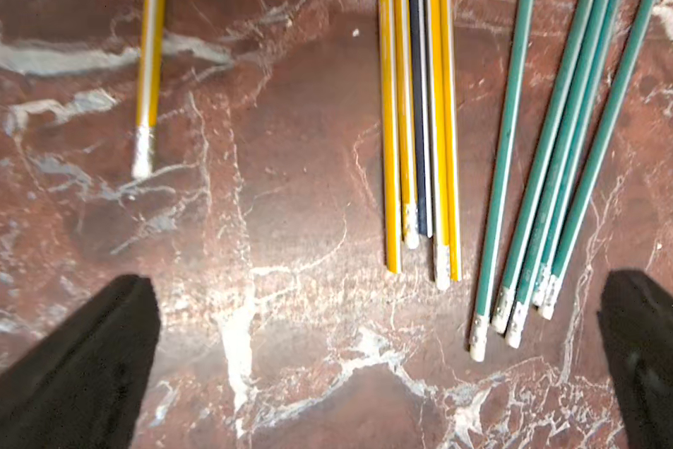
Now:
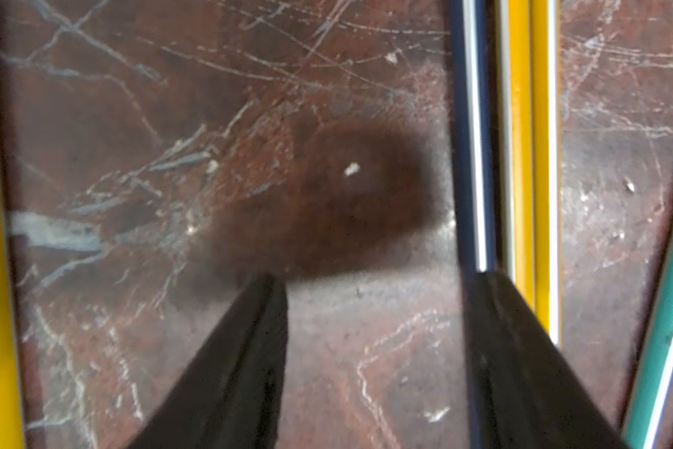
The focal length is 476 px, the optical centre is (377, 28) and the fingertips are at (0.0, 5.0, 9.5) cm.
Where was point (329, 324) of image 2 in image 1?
[340, 118]
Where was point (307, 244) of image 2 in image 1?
[330, 71]
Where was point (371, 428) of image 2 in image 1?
[360, 186]
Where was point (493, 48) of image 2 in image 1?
out of view
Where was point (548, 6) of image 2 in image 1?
out of view
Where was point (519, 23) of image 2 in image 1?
out of view
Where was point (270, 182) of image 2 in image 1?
[316, 35]
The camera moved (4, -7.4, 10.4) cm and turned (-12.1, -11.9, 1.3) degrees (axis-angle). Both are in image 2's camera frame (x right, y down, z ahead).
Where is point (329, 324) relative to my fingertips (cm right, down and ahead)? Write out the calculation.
In image 1: (340, 118)
Lens distortion: small
Corrected for the turn = (340, 118) rotated by (12.1, 11.9, -1.3) degrees = (440, 16)
Parallax in y = 16 - 324 = -308 px
Pixels from centre = 16 - 28 = -12 px
Depth = (focal length * move down - pixels from centre * move ahead) / parallax = (476 * (-7.4) - (-12) * 10.4) / (-308) = (-3522.4 - (-124.8)) / (-308) = -3397.6 / (-308) = 11.0 cm
Right of the camera ≈ -1.1 cm
Down from the camera ≈ 6.4 cm
From the fingertips = (right, down, depth) - fingertips = (-1.1, 6.4, 11.0) - (0.0, 5.0, 9.5) = (-1.1, 1.4, 1.5) cm
Is that point where the fingertips would close? no
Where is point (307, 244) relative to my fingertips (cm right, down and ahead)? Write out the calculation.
In image 1: (330, 71)
Lens distortion: small
Corrected for the turn = (330, 71) rotated by (12.1, 11.9, -1.3) degrees = (429, -30)
Parallax in y = -30 - 244 = -274 px
Pixels from centre = -30 - 28 = -58 px
Depth = (focal length * move down - pixels from centre * move ahead) / parallax = (476 * (-7.4) - (-58) * 10.4) / (-274) = (-3522.4 - (-603.2)) / (-274) = -2919.2 / (-274) = 10.7 cm
Right of the camera ≈ -1.6 cm
Down from the camera ≈ 4.5 cm
From the fingertips = (right, down, depth) - fingertips = (-1.6, 4.5, 10.7) - (0.0, 5.0, 9.5) = (-1.6, -0.5, 1.2) cm
Is that point where the fingertips would close? maybe
